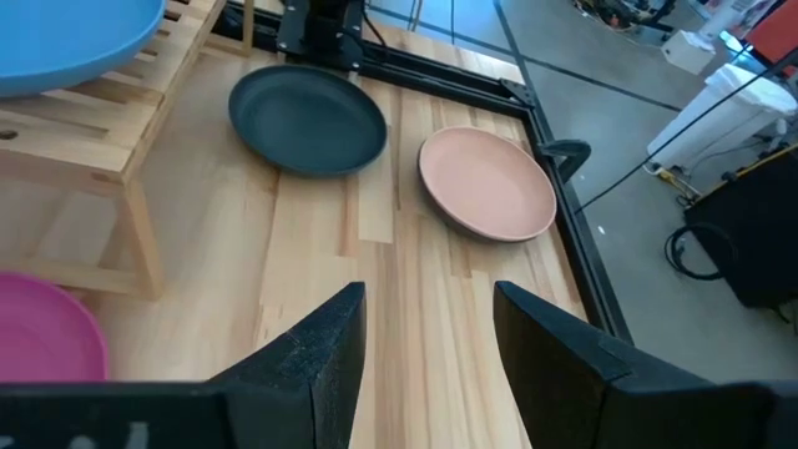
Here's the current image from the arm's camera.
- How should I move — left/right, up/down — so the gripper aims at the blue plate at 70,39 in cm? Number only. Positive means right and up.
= (-21.1, 7.7)
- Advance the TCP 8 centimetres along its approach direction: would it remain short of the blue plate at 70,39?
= Yes
